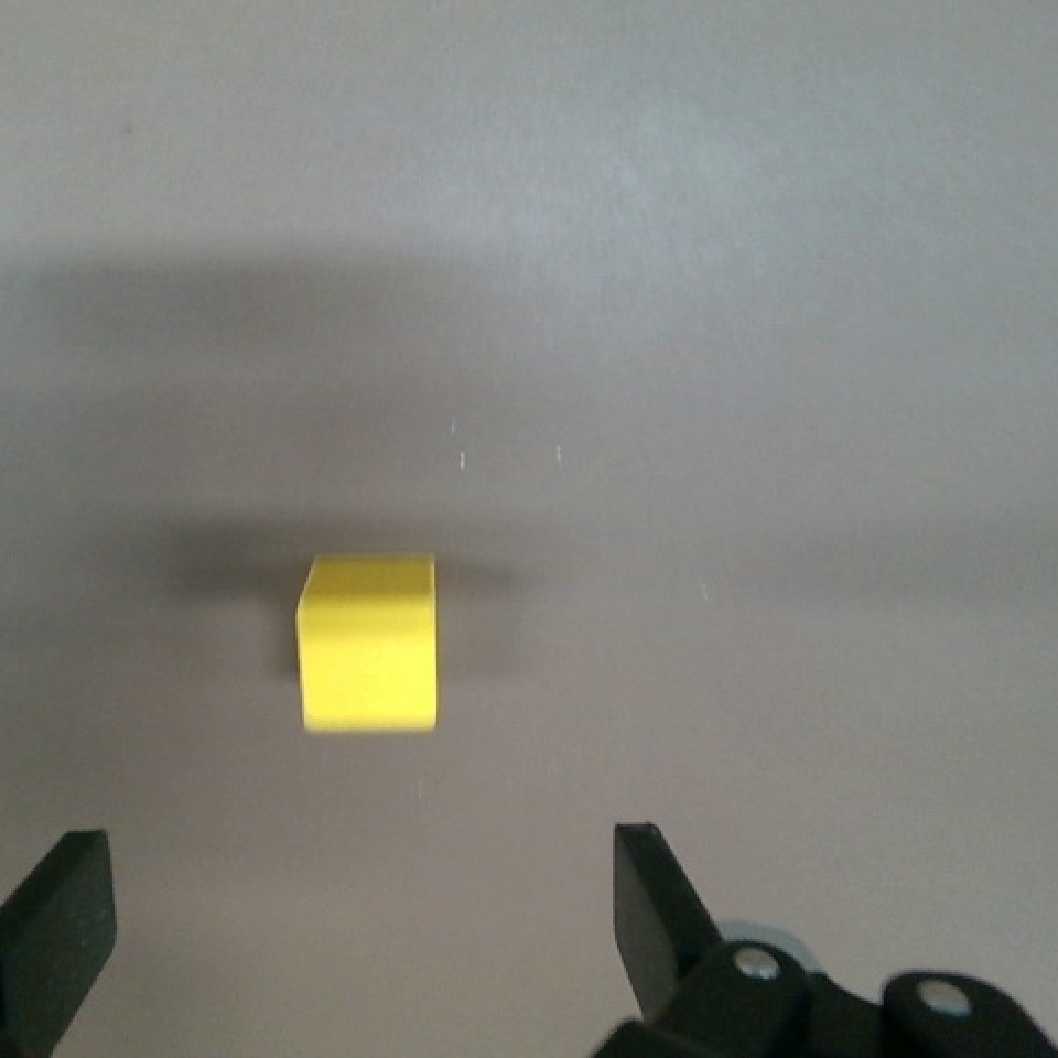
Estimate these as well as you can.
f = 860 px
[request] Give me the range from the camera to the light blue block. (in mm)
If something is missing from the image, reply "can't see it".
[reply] can't see it
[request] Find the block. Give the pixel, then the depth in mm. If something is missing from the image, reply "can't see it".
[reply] (x=371, y=640), 300 mm
